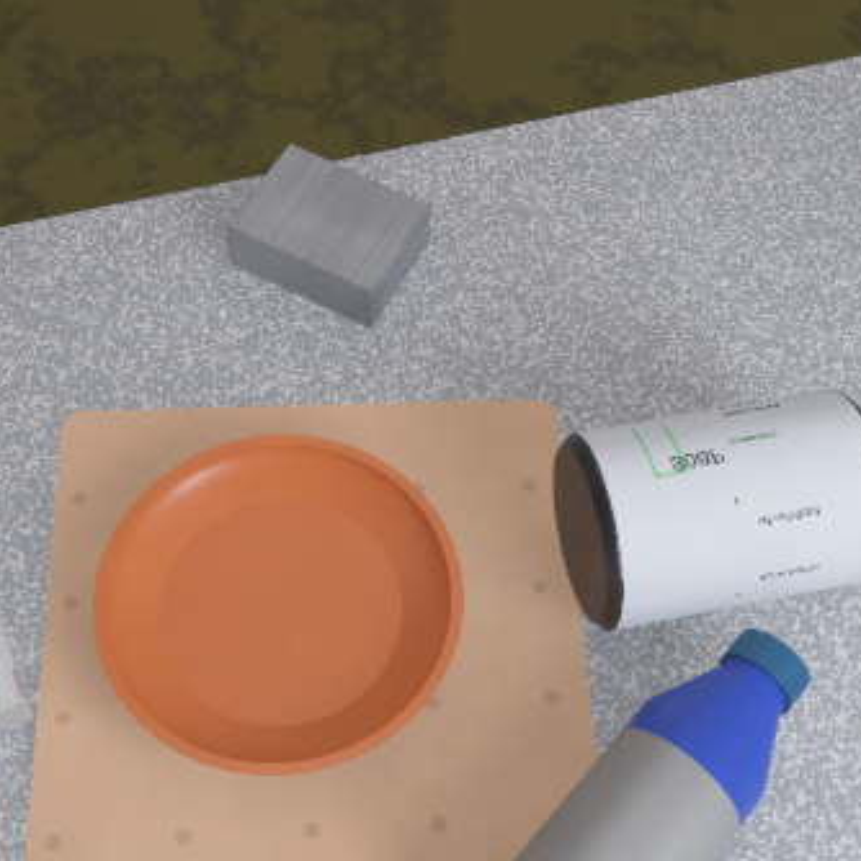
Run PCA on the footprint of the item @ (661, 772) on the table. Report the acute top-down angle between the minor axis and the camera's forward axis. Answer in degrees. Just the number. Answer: 49
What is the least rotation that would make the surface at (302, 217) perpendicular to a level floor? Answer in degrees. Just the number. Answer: 90
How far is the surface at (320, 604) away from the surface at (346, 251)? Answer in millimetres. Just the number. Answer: 153
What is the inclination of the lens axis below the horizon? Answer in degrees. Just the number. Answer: 60
